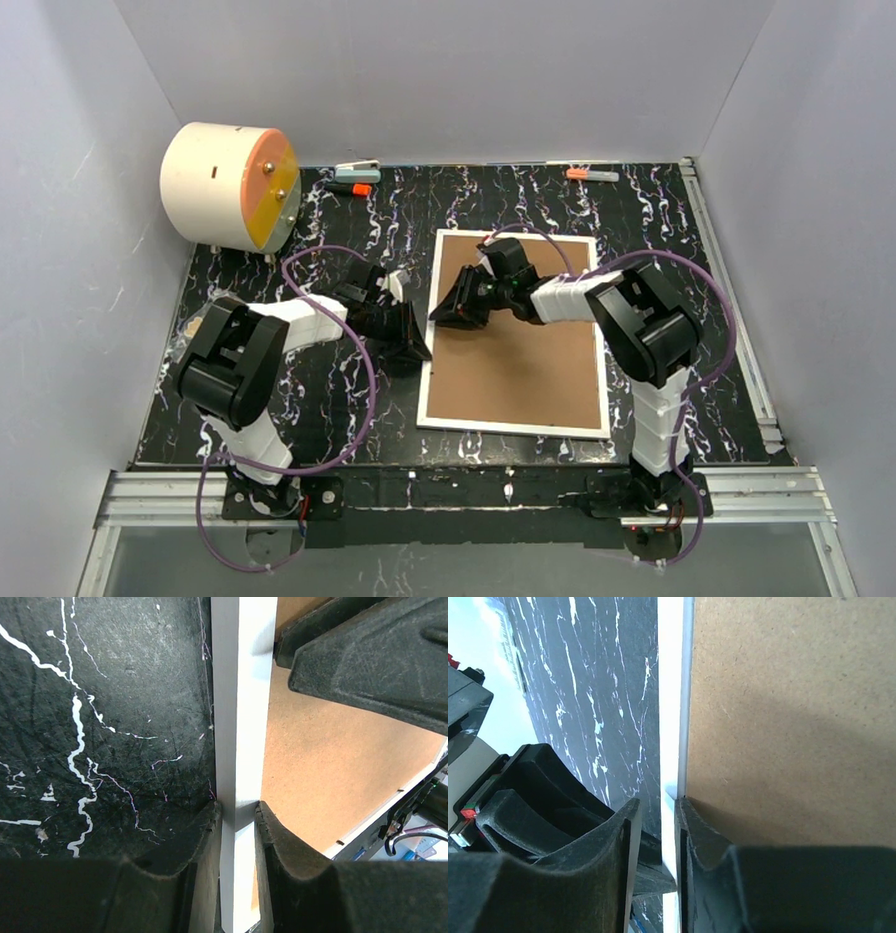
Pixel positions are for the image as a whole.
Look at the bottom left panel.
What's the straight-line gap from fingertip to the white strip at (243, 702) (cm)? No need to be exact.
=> roughly 6 cm
